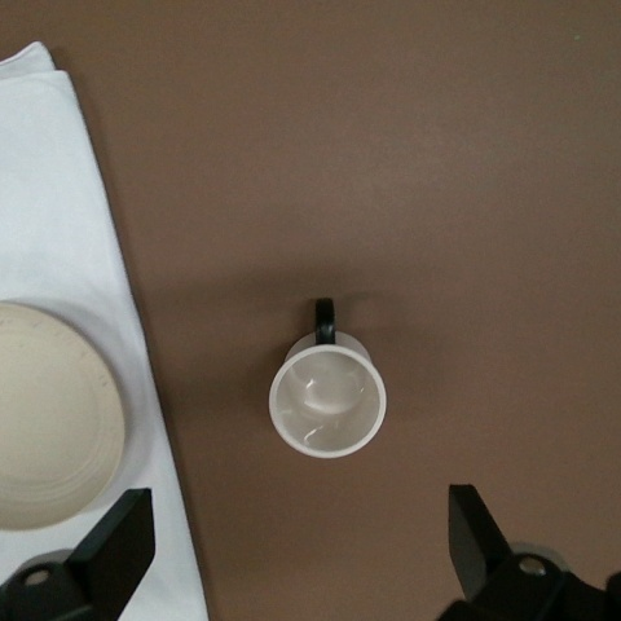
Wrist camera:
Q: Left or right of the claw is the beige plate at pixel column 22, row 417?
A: left
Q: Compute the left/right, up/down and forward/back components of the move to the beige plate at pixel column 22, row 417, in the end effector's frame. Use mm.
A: 291 mm left, 80 mm down and 317 mm forward
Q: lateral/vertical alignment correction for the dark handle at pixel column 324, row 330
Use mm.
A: 5 mm right and 14 mm up
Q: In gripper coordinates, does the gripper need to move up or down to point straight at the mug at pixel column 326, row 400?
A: down
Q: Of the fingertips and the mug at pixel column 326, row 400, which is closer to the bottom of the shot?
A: the fingertips
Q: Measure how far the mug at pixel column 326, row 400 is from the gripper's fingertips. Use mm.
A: about 331 mm
